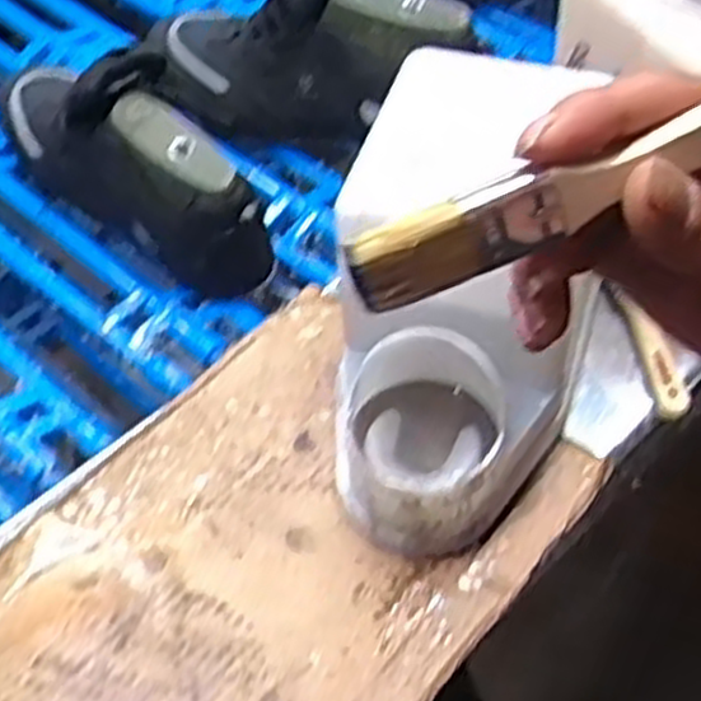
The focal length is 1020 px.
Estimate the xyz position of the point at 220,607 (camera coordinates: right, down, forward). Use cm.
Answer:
(-7.1, 14.1, 55.4)

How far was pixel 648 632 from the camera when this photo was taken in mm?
1365

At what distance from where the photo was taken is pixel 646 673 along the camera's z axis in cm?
137.1

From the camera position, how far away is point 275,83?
32.71 inches

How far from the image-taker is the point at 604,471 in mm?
591

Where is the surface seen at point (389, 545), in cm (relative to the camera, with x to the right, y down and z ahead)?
(2.2, 10.9, 56.6)

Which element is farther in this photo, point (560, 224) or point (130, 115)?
point (130, 115)

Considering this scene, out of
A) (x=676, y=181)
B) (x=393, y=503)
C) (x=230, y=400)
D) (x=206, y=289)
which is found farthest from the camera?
(x=206, y=289)

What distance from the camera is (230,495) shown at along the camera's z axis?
1.981 feet

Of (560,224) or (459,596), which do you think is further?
(459,596)

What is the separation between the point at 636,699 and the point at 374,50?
0.997 metres

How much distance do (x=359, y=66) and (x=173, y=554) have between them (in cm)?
41.2

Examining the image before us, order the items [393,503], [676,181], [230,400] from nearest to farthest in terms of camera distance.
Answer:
[676,181] < [393,503] < [230,400]

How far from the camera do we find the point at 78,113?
29.21 inches

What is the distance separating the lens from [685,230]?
0.932 feet

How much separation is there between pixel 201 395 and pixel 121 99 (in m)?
0.225

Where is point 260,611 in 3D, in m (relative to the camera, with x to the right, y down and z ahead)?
(-0.049, 0.143, 0.551)

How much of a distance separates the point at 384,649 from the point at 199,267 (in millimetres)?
350

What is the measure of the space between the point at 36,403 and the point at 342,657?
302mm

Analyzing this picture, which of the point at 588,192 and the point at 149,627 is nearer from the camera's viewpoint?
the point at 588,192

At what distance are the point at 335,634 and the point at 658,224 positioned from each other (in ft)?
1.087

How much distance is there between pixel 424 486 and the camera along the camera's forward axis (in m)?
0.537

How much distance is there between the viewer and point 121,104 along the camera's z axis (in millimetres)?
717
